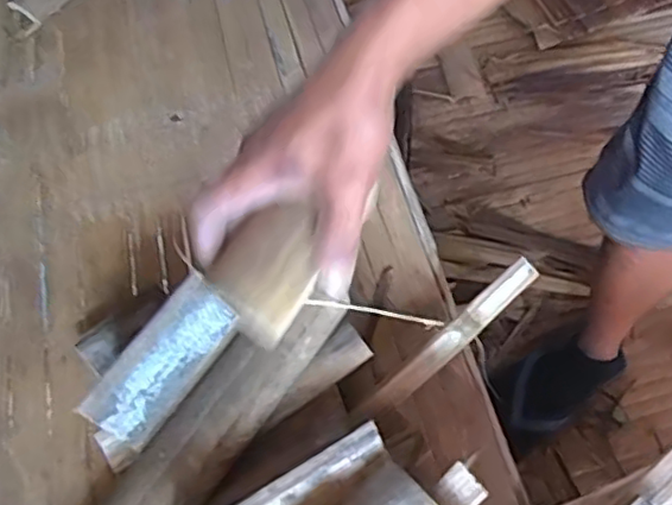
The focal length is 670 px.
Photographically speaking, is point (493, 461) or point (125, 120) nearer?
point (493, 461)

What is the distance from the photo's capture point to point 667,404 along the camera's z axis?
40.33 inches

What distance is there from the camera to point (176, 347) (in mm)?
507

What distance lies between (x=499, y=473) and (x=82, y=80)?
1.856 feet

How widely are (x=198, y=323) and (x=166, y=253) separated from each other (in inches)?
5.12

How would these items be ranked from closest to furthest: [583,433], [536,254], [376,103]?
1. [376,103]
2. [583,433]
3. [536,254]

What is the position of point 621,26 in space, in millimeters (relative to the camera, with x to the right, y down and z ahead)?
(594, -471, 1372)

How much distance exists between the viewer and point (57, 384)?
0.562m

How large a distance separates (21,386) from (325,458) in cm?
29.2

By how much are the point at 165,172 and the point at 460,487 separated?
0.409m

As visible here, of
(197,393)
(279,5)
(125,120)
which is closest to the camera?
(197,393)

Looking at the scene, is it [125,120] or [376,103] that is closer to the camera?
[376,103]

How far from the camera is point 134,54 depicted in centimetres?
73.5

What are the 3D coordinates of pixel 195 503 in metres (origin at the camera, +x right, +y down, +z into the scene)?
(-0.093, 0.164, 0.455)

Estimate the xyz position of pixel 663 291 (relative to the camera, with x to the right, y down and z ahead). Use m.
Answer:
(0.381, 0.045, 0.786)

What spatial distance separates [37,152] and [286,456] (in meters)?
0.413

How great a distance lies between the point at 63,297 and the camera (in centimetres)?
59.6

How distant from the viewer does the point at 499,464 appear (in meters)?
0.513

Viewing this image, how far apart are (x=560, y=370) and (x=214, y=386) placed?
0.649 metres

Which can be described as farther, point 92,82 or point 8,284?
point 92,82

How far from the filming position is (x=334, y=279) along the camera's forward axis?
349mm

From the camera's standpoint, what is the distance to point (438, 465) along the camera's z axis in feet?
1.668

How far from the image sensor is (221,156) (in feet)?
2.206
